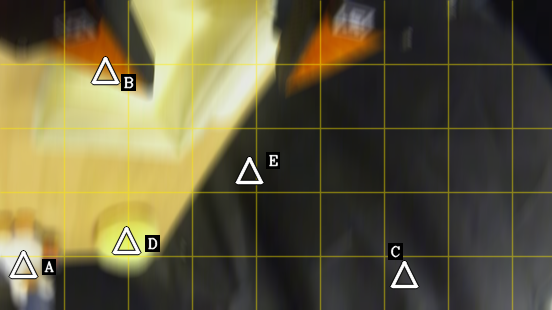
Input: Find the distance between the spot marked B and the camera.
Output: 10.1 centimetres
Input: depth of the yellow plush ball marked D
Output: 45.9 centimetres
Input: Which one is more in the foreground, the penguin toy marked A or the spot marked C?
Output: The penguin toy marked A
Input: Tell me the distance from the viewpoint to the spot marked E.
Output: 101.9 centimetres
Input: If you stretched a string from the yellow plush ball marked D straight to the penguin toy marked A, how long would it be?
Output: 25.8 centimetres
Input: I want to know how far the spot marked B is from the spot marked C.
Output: 86.6 centimetres
